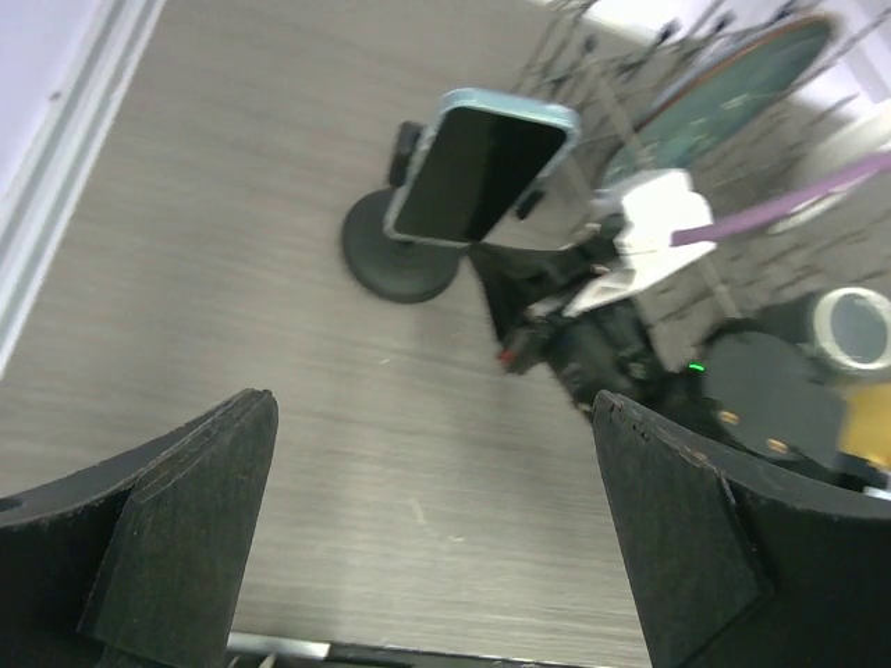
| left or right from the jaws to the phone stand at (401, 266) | left |
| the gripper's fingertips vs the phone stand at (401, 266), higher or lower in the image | lower |
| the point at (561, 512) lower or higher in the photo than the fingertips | lower |
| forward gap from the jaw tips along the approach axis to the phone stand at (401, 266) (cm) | 27.3 |
